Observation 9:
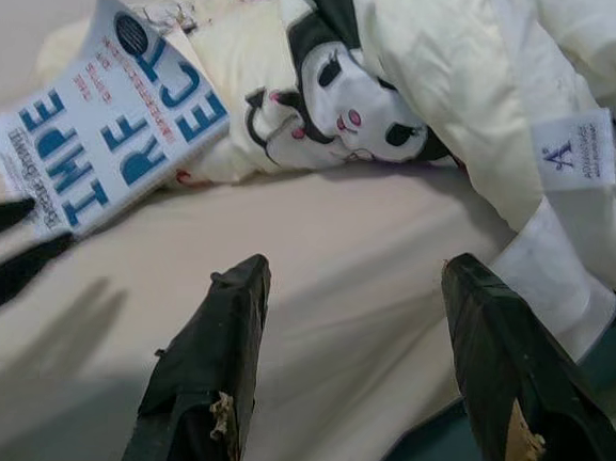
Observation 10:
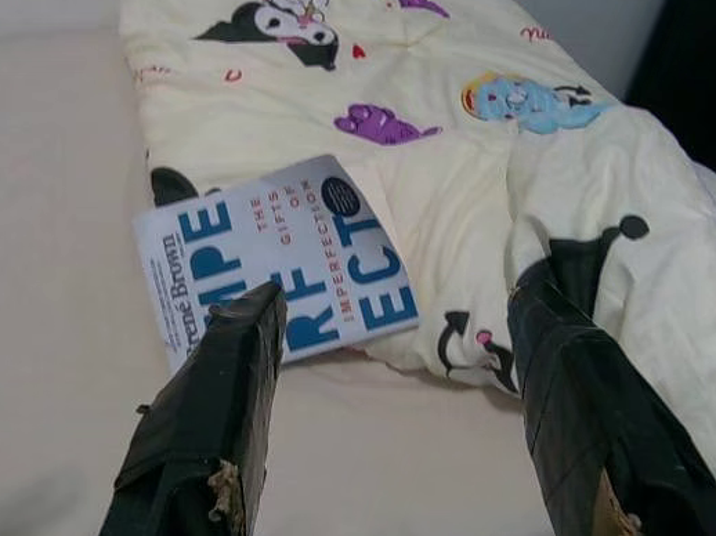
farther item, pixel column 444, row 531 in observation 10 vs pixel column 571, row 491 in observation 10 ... pixel column 444, row 531 in observation 10
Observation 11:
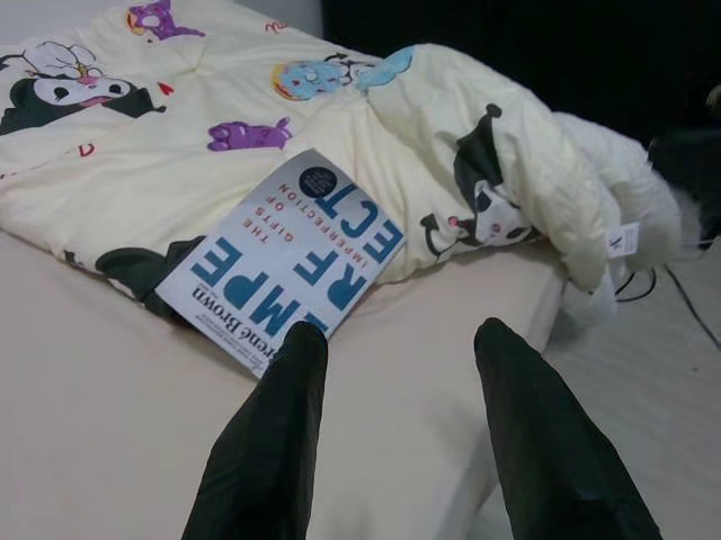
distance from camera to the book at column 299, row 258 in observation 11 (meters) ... 0.416
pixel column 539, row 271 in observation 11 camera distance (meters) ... 0.512
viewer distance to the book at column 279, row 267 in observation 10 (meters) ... 0.430
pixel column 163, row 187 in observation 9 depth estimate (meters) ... 0.375
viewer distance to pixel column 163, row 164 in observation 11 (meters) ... 0.520
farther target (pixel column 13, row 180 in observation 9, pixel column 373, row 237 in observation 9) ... pixel column 13, row 180 in observation 9
